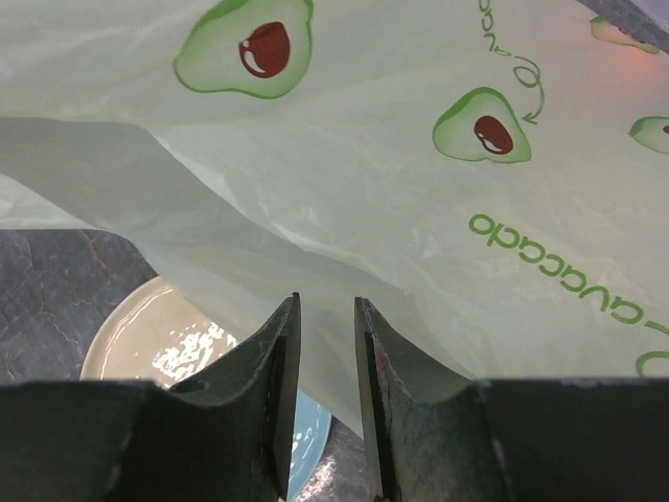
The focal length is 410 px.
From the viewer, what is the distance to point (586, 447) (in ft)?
0.100

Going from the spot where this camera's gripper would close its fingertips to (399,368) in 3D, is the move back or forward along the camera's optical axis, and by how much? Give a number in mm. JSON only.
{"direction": "back", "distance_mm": 66}

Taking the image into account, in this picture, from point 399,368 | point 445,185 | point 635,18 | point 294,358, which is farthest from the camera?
point 635,18

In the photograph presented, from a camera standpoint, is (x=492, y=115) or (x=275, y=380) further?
(x=492, y=115)

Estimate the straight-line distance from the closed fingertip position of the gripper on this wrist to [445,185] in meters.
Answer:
0.145

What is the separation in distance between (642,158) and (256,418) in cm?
30.6

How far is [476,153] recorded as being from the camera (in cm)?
26.5

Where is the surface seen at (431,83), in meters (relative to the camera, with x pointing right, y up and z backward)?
(0.065, 0.111, -0.267)

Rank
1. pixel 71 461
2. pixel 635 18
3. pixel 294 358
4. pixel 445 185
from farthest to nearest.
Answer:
pixel 635 18 → pixel 445 185 → pixel 294 358 → pixel 71 461

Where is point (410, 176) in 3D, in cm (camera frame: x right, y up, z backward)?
(4.8, 4.7, -25.4)

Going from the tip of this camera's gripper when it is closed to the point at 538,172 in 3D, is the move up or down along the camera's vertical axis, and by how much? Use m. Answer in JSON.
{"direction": "up", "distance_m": 0.073}

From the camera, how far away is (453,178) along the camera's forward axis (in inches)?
10.21

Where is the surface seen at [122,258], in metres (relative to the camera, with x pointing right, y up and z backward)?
(-0.189, -0.006, -0.366)

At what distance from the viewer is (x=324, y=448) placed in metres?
0.315

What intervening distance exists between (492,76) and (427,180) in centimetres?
9.1

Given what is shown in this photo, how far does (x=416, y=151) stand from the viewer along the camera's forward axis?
10.12 inches

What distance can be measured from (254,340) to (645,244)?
25.9cm

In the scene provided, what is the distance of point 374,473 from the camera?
0.305ft

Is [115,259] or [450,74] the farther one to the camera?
[115,259]

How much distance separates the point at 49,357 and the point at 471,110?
397 millimetres

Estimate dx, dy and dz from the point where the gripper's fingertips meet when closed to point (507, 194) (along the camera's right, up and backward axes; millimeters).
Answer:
(115, 58, -113)

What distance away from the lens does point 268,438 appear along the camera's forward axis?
0.076 meters

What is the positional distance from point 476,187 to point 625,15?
0.831 feet

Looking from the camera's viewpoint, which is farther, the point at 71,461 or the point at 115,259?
the point at 115,259

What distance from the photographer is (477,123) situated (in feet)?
0.873

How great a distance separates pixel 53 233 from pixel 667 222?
1.592ft

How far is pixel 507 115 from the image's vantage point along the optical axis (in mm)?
269
